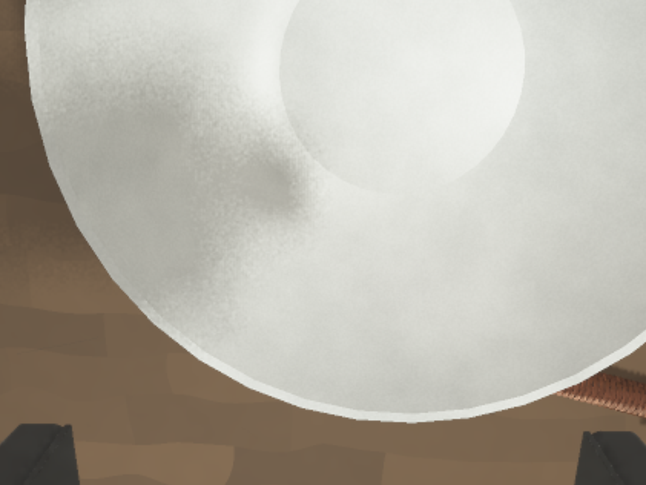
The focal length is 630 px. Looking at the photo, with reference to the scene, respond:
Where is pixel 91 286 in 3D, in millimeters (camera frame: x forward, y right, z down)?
(224, -82, 16)

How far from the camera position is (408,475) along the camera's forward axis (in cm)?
24.8

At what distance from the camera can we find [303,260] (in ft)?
0.66

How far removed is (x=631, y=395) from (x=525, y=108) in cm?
10.5

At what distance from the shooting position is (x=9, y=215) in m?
0.22

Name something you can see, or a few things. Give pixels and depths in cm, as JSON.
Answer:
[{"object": "bowl", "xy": [421, 122], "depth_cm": 19.8}]

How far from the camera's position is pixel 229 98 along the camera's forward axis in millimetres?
193

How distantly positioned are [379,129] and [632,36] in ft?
0.25

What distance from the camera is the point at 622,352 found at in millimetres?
167

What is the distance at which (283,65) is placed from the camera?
0.636 feet

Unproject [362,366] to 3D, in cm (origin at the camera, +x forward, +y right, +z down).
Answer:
(18.7, 1.2, 3.7)

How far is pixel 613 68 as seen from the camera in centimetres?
18.3

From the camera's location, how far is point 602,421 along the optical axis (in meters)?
0.24
